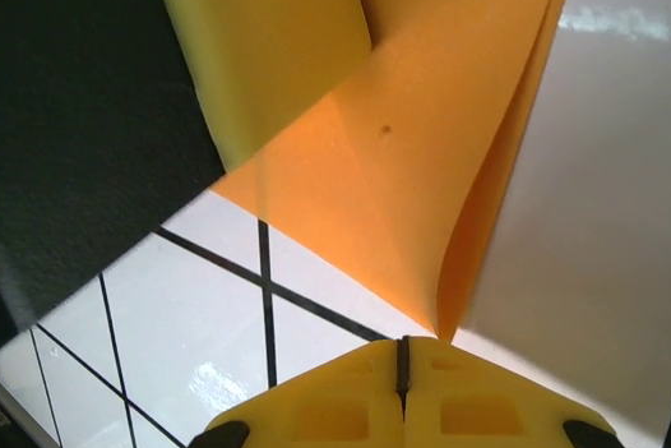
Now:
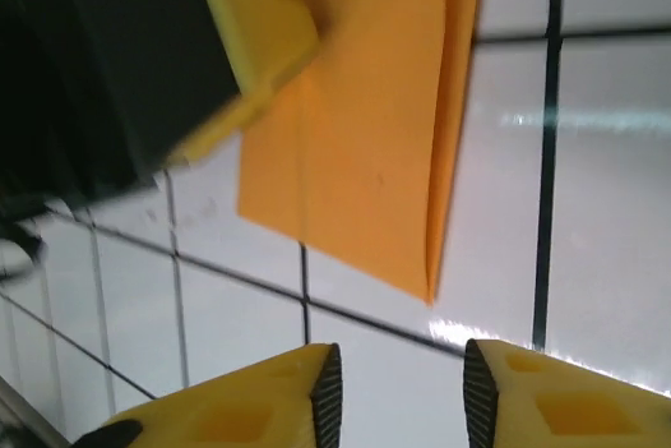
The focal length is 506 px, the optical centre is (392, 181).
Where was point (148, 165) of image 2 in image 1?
moved
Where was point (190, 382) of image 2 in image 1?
[122, 354]
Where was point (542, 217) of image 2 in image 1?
out of view
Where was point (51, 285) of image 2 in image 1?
out of view
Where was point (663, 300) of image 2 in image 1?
out of view
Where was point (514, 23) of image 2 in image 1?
out of view
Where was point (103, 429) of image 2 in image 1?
on the gripper
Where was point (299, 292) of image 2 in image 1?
[258, 274]
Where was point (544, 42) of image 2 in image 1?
out of view
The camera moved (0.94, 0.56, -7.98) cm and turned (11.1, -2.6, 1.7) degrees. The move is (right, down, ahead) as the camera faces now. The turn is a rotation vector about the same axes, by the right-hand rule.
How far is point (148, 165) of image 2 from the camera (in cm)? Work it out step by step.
In image 1: it moved, so can't triangulate
Depth ≈ 13.4 cm
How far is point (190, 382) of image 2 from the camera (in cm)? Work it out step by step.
In image 1: (122, 354)
Lens distortion: small
Corrected for the turn = (122, 354) rotated by (-11.1, 2.6, -1.7) degrees = (135, 475)
Shift in y = 475 - 382 = 93 px
Pixels from centre = 475 - 181 = 294 px
Depth = (focal length * move down - pixels from centre * move ahead) / shift = (506 * 0.56 - 294 * (-7.98)) / 93 = (283.36 - (-2346.12)) / 93 = 2629.48 / 93 = 28.3 cm
